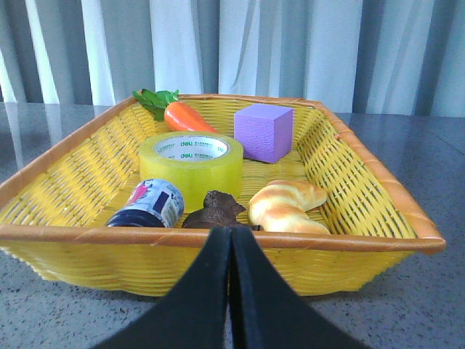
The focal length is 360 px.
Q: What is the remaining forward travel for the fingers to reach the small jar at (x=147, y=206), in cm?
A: About 14.4 centimetres
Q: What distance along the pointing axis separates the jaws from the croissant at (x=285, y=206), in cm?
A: About 17.2 centimetres
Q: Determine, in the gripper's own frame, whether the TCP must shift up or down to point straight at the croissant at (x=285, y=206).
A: Down
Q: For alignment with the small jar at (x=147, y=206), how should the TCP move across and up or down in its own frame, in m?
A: Left by 0.066 metres and down by 0.052 metres
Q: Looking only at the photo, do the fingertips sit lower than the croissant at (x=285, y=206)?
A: Yes
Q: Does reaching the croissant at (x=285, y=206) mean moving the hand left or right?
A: Right
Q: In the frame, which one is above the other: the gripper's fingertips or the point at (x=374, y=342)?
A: The gripper's fingertips
